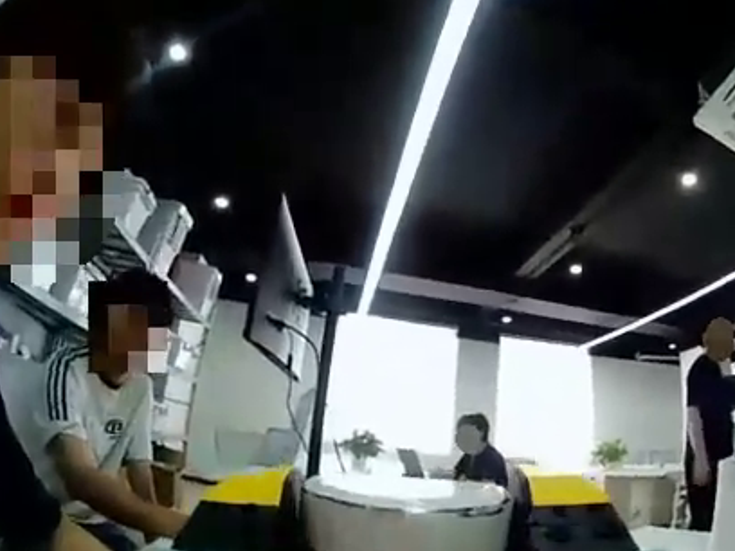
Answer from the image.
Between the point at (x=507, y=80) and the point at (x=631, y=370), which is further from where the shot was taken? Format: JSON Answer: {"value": "point at (x=631, y=370)"}
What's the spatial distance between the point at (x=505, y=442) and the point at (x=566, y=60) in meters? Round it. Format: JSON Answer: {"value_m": 4.1}
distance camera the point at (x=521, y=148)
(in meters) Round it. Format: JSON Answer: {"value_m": 2.4}
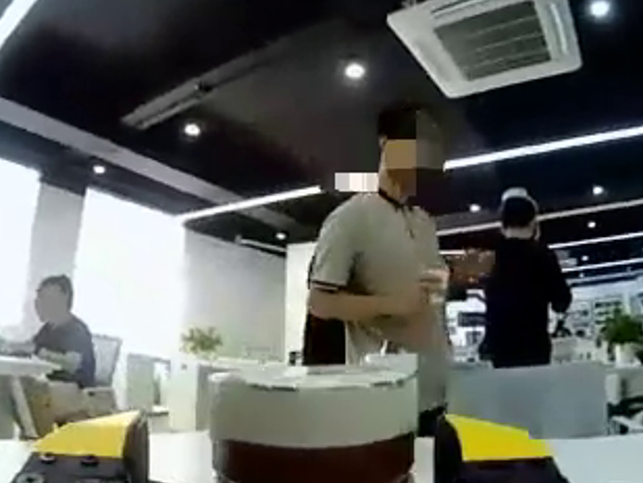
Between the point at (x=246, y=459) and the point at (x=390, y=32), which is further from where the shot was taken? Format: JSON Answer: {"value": "point at (x=390, y=32)"}
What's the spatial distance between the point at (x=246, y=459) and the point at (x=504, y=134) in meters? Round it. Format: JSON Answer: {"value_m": 4.2}
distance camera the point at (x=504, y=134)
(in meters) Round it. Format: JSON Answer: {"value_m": 3.8}
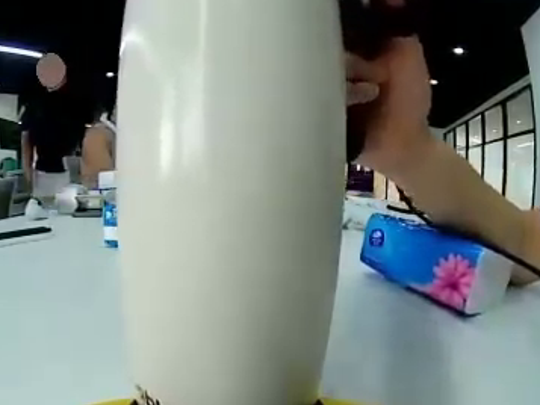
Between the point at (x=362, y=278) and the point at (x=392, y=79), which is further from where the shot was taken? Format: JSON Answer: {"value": "point at (x=362, y=278)"}
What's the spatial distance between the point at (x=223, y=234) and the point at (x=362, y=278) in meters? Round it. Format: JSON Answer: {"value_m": 0.3}
